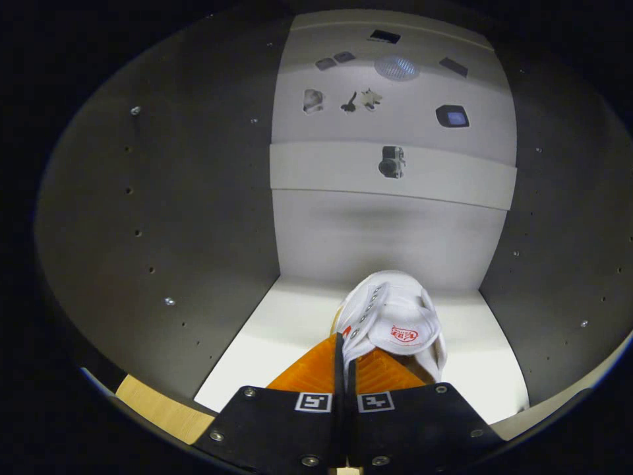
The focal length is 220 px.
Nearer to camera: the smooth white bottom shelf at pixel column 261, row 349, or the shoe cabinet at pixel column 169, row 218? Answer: Going with the shoe cabinet.
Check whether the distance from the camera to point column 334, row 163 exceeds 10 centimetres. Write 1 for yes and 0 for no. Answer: 1
